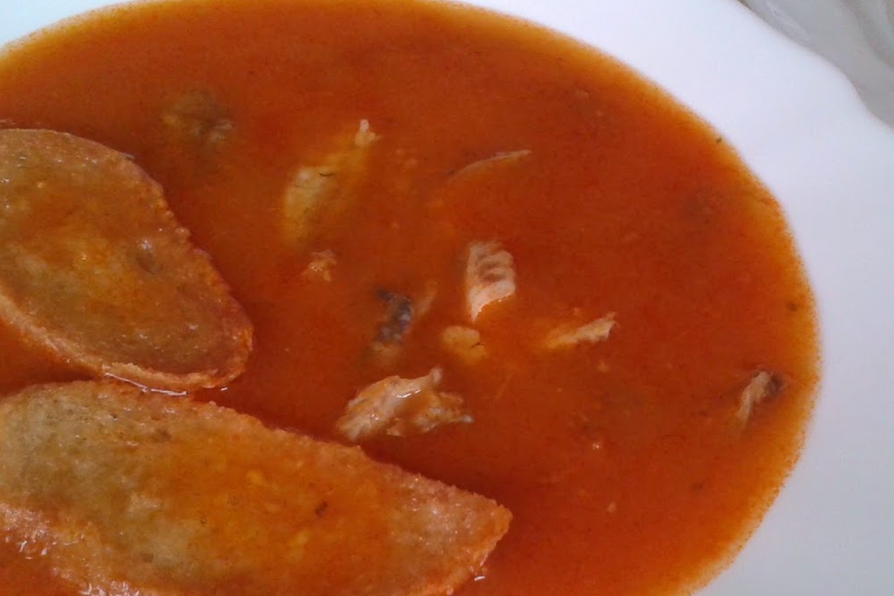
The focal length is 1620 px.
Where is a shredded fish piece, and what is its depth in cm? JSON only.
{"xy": [402, 408], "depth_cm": 31.2}
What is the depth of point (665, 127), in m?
0.373
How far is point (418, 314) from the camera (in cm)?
32.9
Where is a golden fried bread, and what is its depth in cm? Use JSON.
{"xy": [210, 509], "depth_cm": 29.1}
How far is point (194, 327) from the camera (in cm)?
31.5
